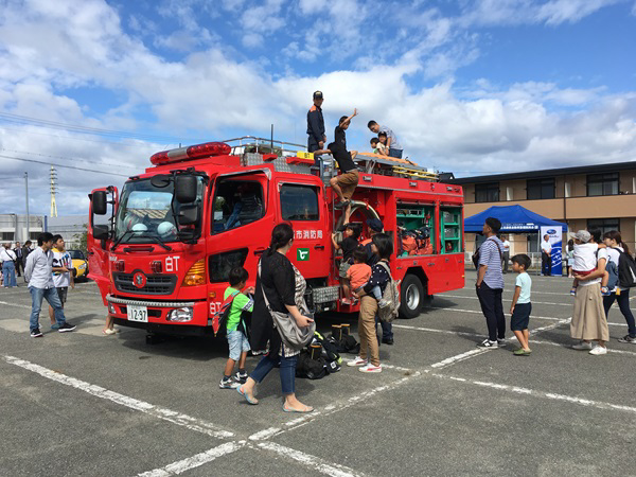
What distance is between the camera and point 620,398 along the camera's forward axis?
4.93 meters

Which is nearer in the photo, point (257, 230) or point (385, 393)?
point (385, 393)

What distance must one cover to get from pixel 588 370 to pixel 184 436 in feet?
15.8

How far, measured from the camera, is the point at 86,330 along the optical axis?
912 cm

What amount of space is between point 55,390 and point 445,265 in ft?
25.0

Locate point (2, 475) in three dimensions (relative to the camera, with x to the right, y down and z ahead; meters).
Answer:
(-2.24, 1.68, 3.45)

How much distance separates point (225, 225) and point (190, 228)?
0.53 meters

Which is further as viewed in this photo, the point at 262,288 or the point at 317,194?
the point at 317,194

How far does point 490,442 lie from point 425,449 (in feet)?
1.86

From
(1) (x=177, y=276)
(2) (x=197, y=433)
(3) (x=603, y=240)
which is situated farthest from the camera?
(3) (x=603, y=240)

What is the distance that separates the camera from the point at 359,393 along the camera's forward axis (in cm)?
514

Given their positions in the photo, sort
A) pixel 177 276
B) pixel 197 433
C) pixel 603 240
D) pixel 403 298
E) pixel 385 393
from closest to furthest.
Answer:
pixel 197 433, pixel 385 393, pixel 177 276, pixel 603 240, pixel 403 298

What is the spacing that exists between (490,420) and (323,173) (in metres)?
4.71

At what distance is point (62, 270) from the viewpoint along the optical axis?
29.6ft

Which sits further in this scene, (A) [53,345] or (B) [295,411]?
(A) [53,345]

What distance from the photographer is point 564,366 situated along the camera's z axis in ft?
20.1

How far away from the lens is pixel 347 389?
529cm

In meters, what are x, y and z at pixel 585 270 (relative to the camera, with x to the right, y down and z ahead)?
(3.76, 0.45, 6.82)

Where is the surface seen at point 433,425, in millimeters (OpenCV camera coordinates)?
(1007, 1639, 4254)

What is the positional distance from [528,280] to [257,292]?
3.99 meters

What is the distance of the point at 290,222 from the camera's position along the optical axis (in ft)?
23.0

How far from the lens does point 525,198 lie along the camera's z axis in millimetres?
31594

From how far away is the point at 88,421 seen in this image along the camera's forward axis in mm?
4469
